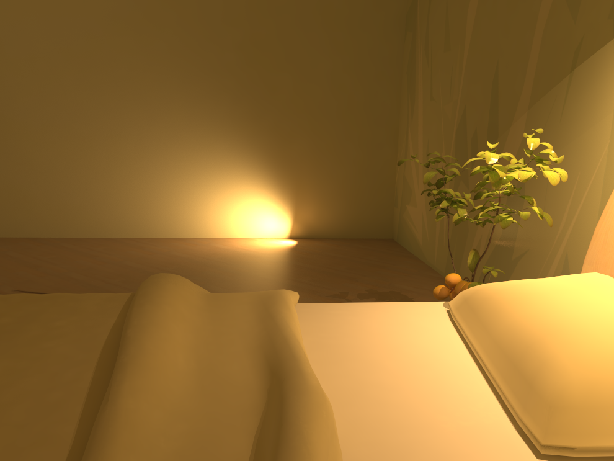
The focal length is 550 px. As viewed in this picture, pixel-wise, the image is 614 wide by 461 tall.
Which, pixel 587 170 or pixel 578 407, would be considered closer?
pixel 578 407

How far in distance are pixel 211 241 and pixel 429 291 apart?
6.23 feet

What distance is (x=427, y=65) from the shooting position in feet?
12.7

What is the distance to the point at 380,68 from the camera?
4401mm

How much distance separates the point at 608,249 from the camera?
5.64ft

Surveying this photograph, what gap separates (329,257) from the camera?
3967 millimetres

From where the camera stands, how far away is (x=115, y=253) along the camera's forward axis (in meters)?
3.88

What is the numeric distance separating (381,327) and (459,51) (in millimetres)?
2341

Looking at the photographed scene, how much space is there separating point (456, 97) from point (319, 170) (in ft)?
4.71

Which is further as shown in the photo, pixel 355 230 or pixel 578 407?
pixel 355 230

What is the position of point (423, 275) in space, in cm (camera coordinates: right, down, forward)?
(75, 29, 356)

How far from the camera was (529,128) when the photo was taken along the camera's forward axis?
252 cm

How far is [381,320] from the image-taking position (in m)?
1.59

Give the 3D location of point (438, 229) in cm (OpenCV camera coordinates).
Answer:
(87, -1, 363)

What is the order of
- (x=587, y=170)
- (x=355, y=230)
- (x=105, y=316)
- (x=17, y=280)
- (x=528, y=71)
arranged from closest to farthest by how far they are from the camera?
(x=105, y=316) → (x=587, y=170) → (x=528, y=71) → (x=17, y=280) → (x=355, y=230)

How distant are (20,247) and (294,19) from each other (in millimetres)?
2649

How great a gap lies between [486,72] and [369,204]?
1820 mm

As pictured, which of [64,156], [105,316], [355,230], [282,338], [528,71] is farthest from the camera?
[355,230]

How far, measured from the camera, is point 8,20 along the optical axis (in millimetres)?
3994

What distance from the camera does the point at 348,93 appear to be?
14.5 feet

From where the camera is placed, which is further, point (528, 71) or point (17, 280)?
point (17, 280)

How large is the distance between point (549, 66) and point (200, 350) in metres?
1.96

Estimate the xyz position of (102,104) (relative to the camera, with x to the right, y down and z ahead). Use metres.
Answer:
(-1.56, -0.96, 4.18)
